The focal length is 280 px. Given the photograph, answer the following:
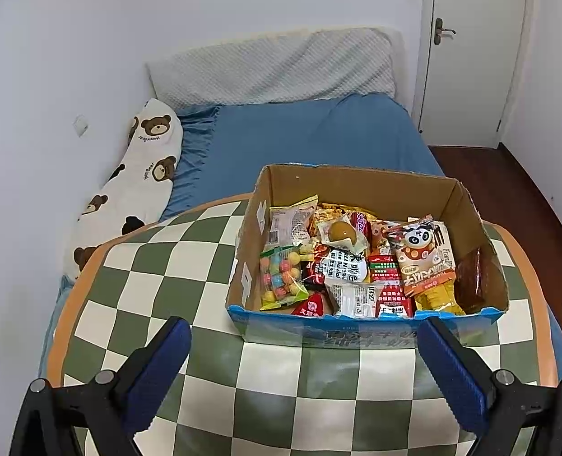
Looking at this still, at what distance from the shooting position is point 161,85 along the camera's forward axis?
145.8cm

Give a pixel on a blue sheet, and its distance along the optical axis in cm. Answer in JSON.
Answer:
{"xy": [301, 139], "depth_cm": 118.5}

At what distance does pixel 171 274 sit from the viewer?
0.429 m

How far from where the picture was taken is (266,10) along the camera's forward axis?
115.3 cm

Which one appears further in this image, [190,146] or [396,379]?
[190,146]

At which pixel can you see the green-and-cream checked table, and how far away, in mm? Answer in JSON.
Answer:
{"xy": [256, 418], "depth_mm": 293}

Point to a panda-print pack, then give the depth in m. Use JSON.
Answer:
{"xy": [422, 256], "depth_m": 0.365}

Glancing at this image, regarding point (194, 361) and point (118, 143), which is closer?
point (194, 361)

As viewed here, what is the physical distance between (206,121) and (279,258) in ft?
4.163

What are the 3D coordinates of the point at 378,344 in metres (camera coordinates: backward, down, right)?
(-0.318, 0.151, 0.124)

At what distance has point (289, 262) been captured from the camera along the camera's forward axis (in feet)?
1.272

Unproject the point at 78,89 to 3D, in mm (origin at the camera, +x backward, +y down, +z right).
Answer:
(-872, -619, -925)

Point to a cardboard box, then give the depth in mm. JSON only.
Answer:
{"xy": [359, 188], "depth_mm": 447}

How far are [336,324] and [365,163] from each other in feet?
2.820

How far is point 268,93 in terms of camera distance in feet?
4.748

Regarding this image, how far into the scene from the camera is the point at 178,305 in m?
0.392

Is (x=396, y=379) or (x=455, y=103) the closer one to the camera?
(x=396, y=379)

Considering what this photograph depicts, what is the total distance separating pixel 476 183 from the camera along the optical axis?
1555mm

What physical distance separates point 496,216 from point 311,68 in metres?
1.457

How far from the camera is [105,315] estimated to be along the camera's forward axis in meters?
0.382

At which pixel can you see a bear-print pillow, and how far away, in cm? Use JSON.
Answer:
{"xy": [138, 184], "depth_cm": 109.3}

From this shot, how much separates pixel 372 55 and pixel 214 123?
37.26 inches
